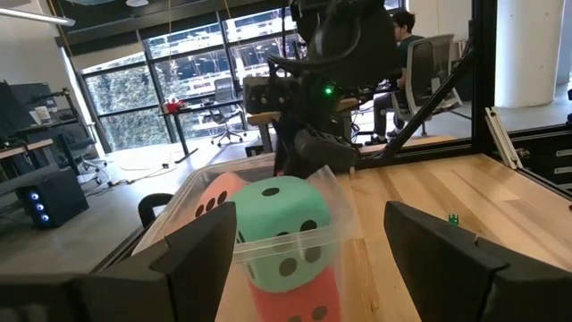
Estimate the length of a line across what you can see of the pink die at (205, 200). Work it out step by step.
Physical size ≈ 9.6 cm
Opposite edges: (167, 231), (238, 176)
Size in the image = √((238 - 167)² + (231 - 176)²) = 90 px
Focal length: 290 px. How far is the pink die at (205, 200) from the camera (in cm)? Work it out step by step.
Depth = focal length × physical size / size in the image = 290 × 9.6 / 90 = 30.9 cm
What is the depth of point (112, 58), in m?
4.368
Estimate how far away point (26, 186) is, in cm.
284.5
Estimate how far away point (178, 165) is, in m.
4.247
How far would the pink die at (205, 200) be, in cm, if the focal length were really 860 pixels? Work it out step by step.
Depth = focal length × physical size / size in the image = 860 × 9.6 / 90 = 91.7 cm
